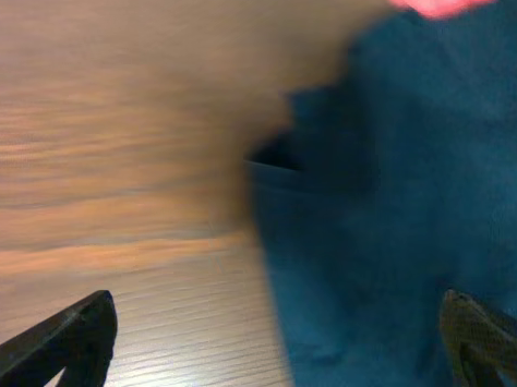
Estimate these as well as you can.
> fingertips to the navy cloth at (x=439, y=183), forward component along the gripper's pointing direction only? In cm, please.
13 centimetres
> Sideways distance, fingertips to the navy cloth? In cm, please.
right 10 centimetres
